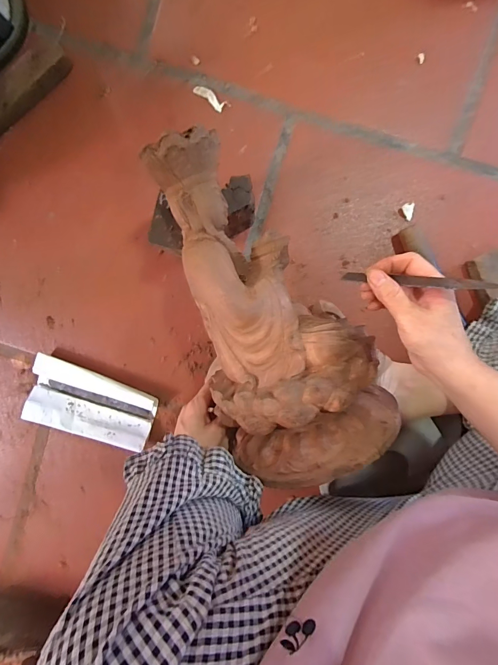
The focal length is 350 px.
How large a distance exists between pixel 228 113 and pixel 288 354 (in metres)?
0.425

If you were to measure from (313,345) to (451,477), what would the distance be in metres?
0.283

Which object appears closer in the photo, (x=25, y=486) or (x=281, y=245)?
(x=281, y=245)

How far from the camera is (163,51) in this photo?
21.92 inches

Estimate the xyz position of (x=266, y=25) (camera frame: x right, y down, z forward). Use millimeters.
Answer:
(27, -475, 545)

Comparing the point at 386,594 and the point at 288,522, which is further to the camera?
the point at 288,522

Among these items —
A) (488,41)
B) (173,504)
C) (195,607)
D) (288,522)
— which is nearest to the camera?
(195,607)

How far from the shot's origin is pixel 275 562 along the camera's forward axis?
0.901ft

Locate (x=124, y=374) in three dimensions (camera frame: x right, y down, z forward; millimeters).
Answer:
(-208, 70, 588)

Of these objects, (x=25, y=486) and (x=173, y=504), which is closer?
(x=173, y=504)

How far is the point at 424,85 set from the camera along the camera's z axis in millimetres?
540

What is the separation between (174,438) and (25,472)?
0.406m

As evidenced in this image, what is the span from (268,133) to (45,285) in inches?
17.45

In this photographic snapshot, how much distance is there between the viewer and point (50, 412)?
1.919ft

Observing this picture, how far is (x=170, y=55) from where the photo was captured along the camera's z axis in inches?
21.91

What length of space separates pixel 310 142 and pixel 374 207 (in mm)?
144

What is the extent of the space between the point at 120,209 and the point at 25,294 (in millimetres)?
216

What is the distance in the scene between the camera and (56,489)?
24.18 inches

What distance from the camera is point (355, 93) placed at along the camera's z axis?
54.9 centimetres

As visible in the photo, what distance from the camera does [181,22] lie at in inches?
21.67

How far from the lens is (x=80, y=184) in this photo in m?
0.567

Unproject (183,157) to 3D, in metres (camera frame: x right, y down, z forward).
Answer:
(-0.067, -0.180, 0.364)

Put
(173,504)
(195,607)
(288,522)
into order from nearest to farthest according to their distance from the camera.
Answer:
1. (195,607)
2. (173,504)
3. (288,522)
